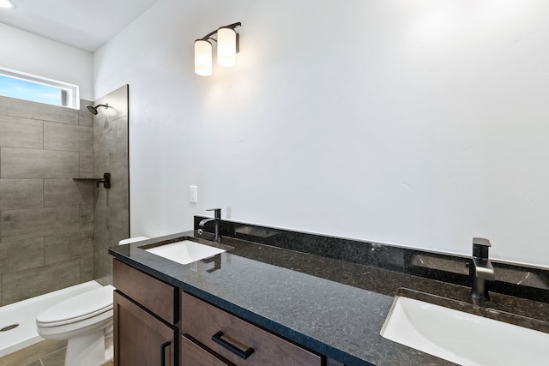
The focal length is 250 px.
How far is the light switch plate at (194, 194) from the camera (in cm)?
171.6
